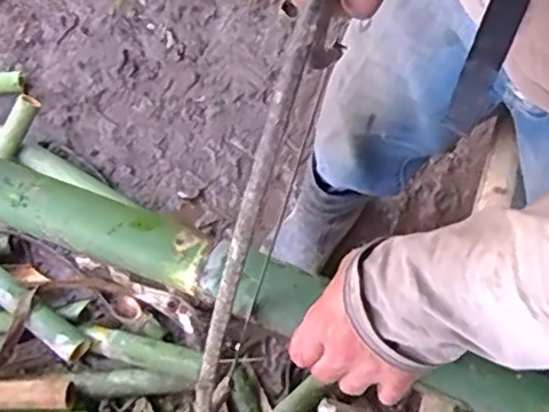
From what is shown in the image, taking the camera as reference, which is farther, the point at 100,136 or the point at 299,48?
the point at 100,136

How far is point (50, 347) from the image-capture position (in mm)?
1045

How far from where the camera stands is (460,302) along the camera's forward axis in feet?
1.372

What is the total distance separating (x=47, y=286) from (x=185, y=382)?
26.2 cm

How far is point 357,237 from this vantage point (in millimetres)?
1233

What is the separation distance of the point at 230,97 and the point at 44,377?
597mm

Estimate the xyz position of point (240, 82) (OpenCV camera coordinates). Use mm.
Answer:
(-65, -236, 1321)

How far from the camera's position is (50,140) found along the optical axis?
4.122 ft

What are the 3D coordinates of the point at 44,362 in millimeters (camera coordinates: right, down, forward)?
(-360, 244, 1082)

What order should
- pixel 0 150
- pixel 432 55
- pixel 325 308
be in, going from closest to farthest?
pixel 325 308, pixel 432 55, pixel 0 150

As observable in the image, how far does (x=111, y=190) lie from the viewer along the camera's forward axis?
1225 mm

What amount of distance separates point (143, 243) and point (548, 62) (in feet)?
1.046

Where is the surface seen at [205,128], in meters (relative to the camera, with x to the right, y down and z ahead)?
(-0.129, -0.144, 1.287)

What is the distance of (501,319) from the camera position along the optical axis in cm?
39.6

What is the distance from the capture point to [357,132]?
703mm

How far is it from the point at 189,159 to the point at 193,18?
302 mm

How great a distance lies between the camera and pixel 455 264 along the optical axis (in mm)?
417

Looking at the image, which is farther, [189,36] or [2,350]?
[189,36]

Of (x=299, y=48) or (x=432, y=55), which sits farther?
(x=432, y=55)

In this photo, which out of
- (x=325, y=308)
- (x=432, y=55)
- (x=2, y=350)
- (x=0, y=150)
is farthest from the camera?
(x=0, y=150)

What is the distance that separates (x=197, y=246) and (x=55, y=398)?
61.0cm

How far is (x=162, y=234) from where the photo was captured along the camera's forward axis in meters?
0.541

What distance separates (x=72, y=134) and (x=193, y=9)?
34.7 centimetres
